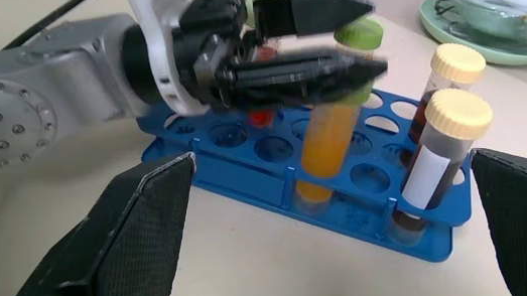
the cream cap at <460, 115>, width
(1) 6 centimeters
(2) 3 centimeters
Answer:
(2) 3 centimeters
Say which is more distant from the camera: the cream cap at <460, 115> or the green cap at <363, 34>.
(1) the cream cap
(2) the green cap
Answer:
(2) the green cap
How far are the cream cap at <460, 115> and the green cap at <363, 34> from each other?
(1) 36 centimeters
(2) 9 centimeters
(3) 72 centimeters
(4) 18 centimeters
Answer:
(2) 9 centimeters
